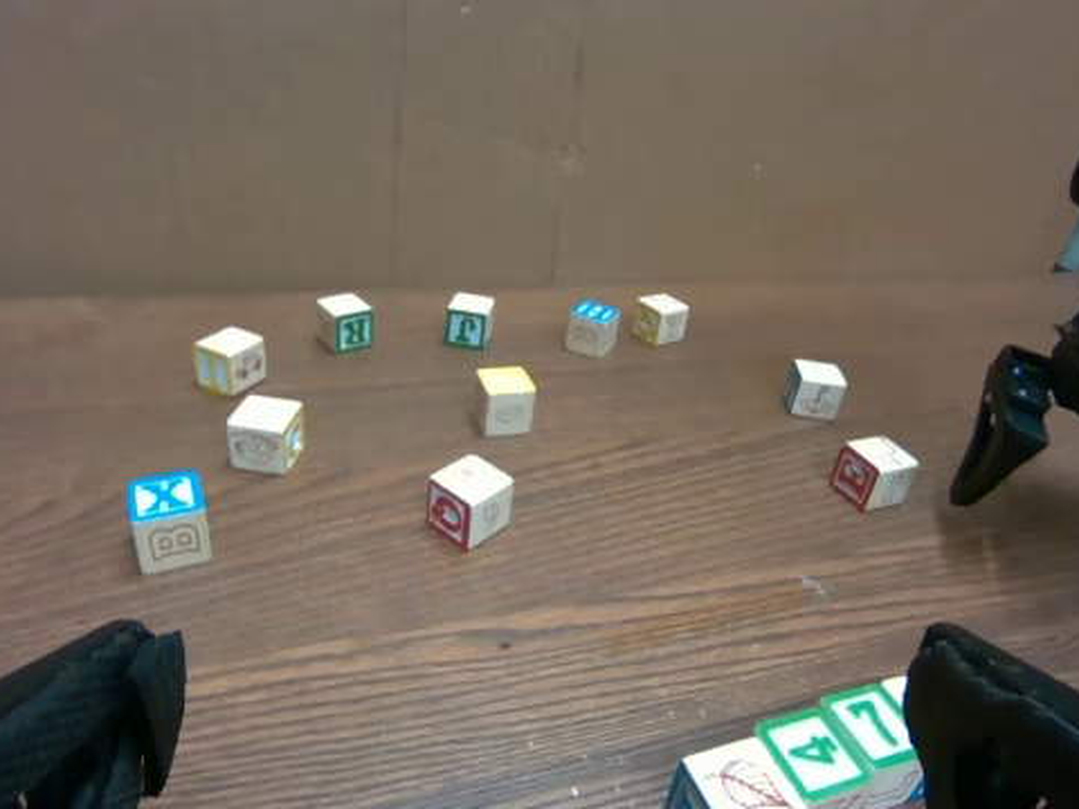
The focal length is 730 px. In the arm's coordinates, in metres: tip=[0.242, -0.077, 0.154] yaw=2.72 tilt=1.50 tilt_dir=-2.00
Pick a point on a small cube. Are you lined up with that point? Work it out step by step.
Small cube: pixel (473, 491)
Going straight down, the gripper lands: below the image
Gap right in the image ≈ -0.005 m
Gap up in the image ≈ 0.218 m
Image right, in the arm's axes = (cos(yaw), sin(yaw)) = (cos(2.72), sin(2.72)) = (-0.912, 0.409)
Image up, in the arm's axes = (-sin(yaw), cos(yaw)) = (-0.409, -0.912)
Move = gap right × image right + gap up × image up = -0.005 × (-0.912, 0.409) + 0.218 × (-0.409, -0.912) = (-0.085, -0.201) m
New position = tip + move = (0.242, -0.077) + (-0.085, -0.201) = (0.157, -0.278) m
Distance to move = √((-0.085)² + (-0.201)²) = 0.218 m
Lined up (within 0.02 m)? 0.218 ≥ 0.02, so no
